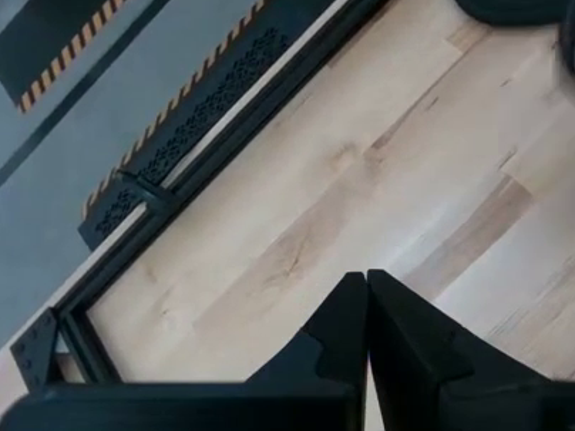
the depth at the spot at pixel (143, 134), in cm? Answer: Approximately 177.8 cm.
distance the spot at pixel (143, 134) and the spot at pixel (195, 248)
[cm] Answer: I'd say 144.0 cm.
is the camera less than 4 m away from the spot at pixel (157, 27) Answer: yes
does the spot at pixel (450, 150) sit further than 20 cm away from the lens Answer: yes
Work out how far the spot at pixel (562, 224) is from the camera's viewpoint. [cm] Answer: I'd say 32.5 cm.
